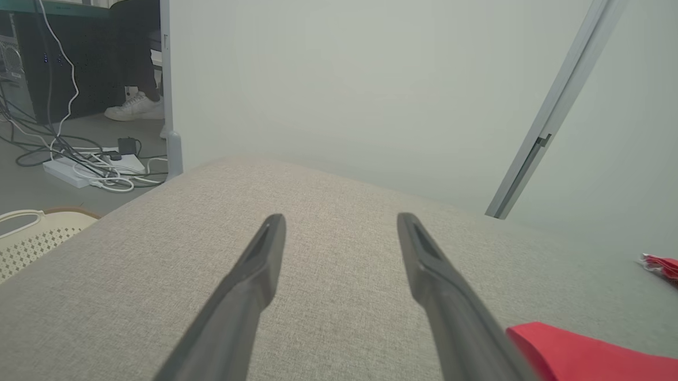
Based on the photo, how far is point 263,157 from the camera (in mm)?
547

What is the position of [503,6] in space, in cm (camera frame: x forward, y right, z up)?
(59.1, 35.1, 39.4)

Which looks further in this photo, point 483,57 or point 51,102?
point 51,102

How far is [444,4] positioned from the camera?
0.605 metres

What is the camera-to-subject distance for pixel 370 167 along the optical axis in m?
0.775

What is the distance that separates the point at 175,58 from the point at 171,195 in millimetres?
548

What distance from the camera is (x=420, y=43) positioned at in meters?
0.642

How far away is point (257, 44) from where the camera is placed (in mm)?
694

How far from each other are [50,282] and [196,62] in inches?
26.08

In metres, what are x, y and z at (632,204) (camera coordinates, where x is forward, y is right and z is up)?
(0.694, 0.778, -0.036)

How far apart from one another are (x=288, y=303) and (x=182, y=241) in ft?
0.436

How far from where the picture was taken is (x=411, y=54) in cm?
65.3

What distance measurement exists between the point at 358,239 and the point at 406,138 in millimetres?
464

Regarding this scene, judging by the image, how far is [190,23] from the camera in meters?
0.689

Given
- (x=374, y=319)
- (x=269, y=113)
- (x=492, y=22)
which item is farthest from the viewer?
(x=269, y=113)

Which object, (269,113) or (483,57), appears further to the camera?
(269,113)

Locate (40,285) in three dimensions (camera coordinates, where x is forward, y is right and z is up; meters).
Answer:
(0.220, -0.242, -0.076)

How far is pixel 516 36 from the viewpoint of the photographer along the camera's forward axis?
0.608 m

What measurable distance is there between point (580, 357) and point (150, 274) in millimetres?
365

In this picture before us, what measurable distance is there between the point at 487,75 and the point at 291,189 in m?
0.538

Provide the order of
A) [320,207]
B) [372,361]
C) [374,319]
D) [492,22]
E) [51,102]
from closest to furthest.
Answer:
[372,361]
[374,319]
[320,207]
[492,22]
[51,102]

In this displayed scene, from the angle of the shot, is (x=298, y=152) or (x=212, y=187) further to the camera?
(x=298, y=152)

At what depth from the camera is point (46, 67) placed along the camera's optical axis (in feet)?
3.265
